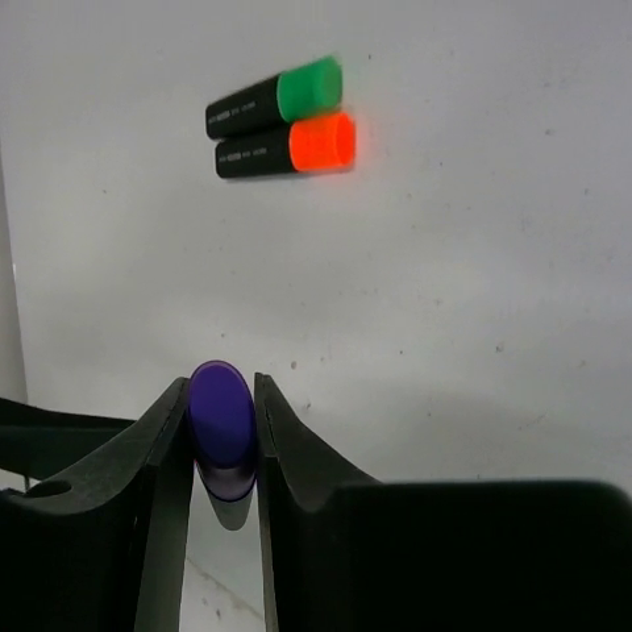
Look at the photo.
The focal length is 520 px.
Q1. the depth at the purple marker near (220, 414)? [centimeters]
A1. Maybe 11.7 cm.

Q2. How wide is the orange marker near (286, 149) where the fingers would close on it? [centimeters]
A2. Best guess: 2.5 cm.

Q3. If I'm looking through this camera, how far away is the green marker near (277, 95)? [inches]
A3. Roughly 11.0 in from the viewpoint.

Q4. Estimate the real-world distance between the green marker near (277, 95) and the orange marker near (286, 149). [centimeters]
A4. roughly 2.9 cm

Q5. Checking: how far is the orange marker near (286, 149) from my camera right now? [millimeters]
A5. That's 282 mm.

